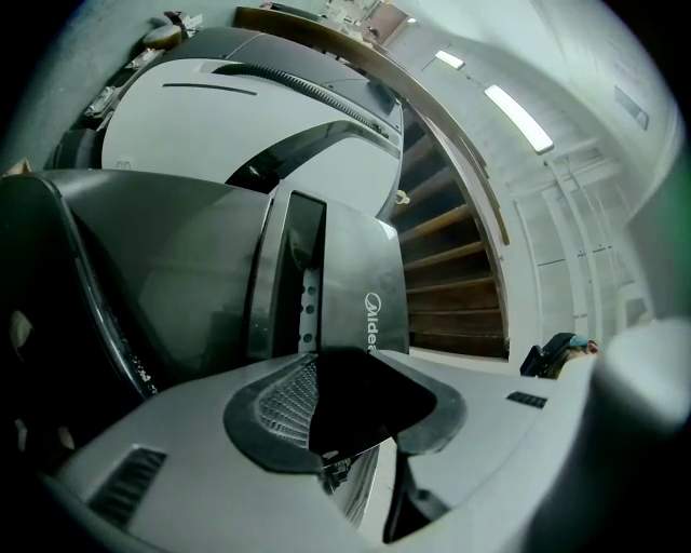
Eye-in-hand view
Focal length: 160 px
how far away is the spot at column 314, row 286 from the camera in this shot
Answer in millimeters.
112 mm
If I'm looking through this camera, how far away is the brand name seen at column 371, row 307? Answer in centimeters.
12.0 cm
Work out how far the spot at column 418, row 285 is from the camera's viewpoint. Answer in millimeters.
1528 mm
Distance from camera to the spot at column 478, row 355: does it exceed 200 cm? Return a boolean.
false
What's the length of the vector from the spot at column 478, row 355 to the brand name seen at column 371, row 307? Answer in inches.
71.4 in
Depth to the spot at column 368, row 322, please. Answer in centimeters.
11.6 cm
